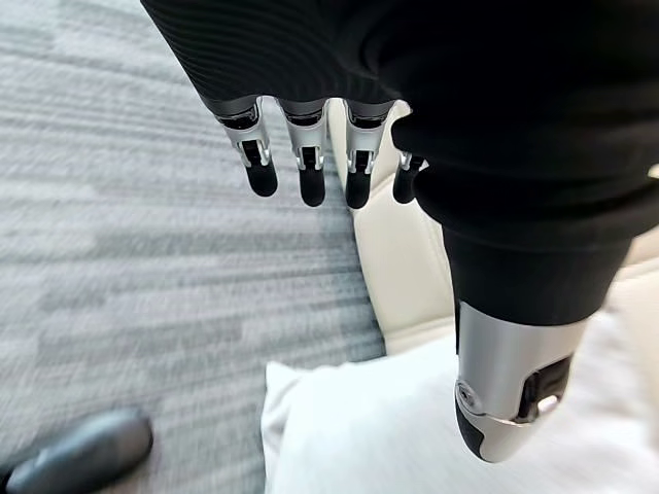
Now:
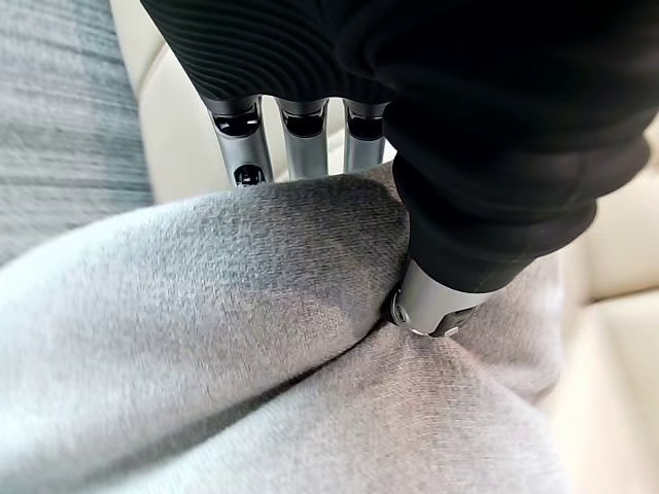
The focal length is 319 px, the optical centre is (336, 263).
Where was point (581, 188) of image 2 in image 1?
on the gripper
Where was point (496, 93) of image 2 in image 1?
on the gripper
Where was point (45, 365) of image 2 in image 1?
out of view
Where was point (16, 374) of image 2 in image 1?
out of view
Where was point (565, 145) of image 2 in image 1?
on the gripper
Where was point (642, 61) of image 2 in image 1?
on the gripper
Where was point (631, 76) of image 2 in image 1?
on the gripper
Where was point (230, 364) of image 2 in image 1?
out of view
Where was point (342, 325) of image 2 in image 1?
out of view
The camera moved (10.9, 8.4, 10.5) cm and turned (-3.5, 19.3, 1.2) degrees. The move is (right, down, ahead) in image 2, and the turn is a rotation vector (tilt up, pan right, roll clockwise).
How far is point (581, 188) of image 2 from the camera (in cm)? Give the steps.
Match in image 1: it moves with the camera, so can't triangulate
Depth by eye: about 4.7 cm
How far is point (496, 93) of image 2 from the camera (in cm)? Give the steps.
Match in image 1: it moves with the camera, so can't triangulate
Depth by eye: about 4.1 cm
